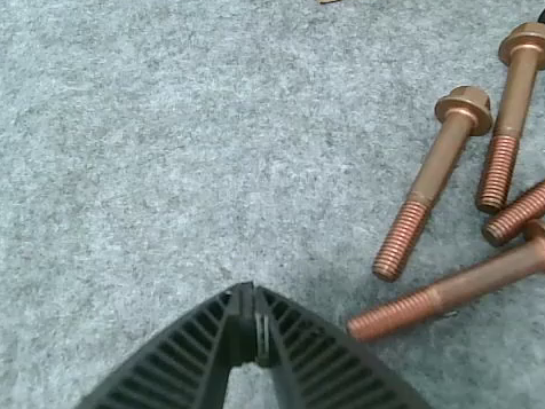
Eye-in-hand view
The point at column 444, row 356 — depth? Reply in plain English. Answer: The camera is 158 mm from the point at column 444, row 356.
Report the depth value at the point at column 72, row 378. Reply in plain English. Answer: It's 169 mm away.
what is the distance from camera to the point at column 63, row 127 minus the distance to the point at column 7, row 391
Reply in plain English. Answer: The point at column 63, row 127 sits 44 mm further back.
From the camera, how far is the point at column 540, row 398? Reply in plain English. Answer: I'd estimate 150 mm.
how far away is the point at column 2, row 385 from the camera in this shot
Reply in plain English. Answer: Close to 171 mm.
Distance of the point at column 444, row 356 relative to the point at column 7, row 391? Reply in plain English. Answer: 140 mm or so.
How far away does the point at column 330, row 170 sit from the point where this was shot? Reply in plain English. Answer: Roughly 191 mm.
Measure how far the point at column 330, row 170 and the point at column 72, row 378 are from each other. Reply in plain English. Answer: Close to 113 mm.
